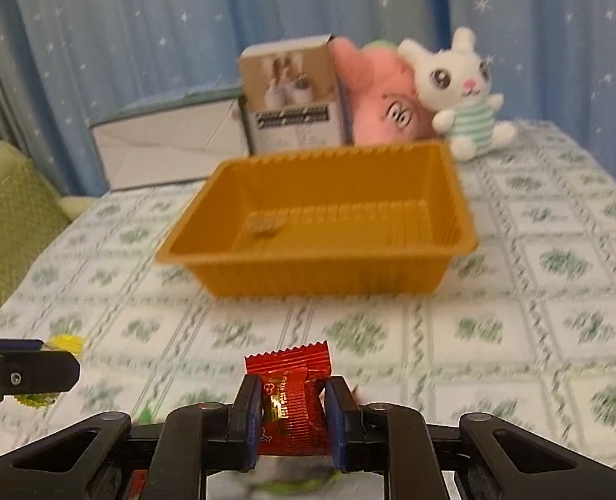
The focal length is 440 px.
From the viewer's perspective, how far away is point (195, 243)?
1.406ft

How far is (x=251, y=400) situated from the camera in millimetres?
108

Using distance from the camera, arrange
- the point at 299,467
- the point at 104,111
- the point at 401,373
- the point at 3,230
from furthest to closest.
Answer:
1. the point at 104,111
2. the point at 3,230
3. the point at 401,373
4. the point at 299,467

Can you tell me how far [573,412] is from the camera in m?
0.247

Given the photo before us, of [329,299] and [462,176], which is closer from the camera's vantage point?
[329,299]

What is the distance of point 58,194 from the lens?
1410mm

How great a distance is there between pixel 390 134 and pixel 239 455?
56.2cm

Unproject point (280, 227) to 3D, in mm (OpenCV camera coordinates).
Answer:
(-31, -26, 509)

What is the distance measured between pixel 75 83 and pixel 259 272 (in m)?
1.163

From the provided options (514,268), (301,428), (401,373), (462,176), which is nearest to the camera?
(301,428)

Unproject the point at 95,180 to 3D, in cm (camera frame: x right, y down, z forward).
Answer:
(-69.5, -23.6, 135.2)

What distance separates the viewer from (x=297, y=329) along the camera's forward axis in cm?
36.9

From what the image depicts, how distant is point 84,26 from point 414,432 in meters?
1.346

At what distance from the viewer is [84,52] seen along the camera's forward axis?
1.104 m

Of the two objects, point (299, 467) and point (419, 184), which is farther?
point (419, 184)

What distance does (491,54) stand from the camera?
698 mm

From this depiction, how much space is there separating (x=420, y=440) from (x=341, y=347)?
0.876 ft

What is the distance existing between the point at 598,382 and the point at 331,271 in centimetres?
22.8

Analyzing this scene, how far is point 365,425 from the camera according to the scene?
94 millimetres

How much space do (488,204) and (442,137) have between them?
21.5 centimetres

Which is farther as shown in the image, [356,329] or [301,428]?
[356,329]

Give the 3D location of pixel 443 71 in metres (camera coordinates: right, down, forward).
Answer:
(0.184, -0.243, 0.556)

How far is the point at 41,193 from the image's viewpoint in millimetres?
1218
